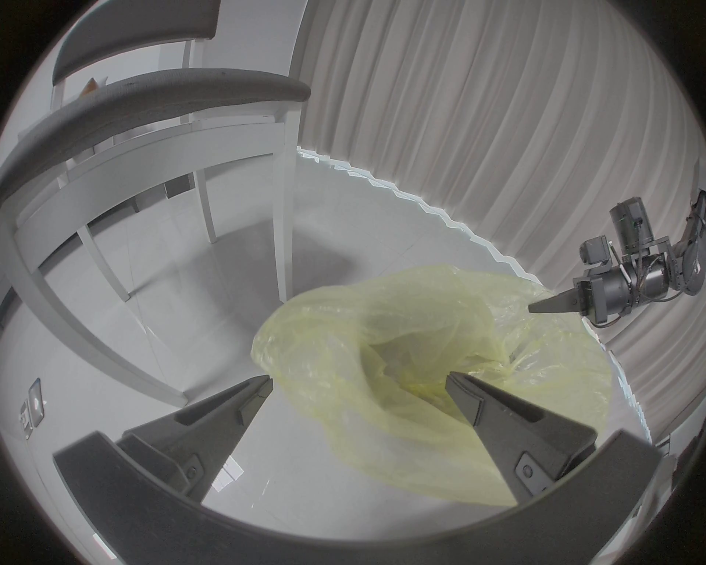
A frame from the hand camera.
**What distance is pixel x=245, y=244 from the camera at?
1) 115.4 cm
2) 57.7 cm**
2

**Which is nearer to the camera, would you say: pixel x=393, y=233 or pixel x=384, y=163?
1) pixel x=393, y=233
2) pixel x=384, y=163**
1

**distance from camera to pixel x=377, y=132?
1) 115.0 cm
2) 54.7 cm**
1

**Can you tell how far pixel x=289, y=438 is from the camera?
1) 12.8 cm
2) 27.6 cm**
2

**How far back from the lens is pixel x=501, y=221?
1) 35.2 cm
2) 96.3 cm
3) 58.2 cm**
2

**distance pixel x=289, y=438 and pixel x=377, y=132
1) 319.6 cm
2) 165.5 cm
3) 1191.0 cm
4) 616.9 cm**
2

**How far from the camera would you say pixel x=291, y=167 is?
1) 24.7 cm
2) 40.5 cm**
1

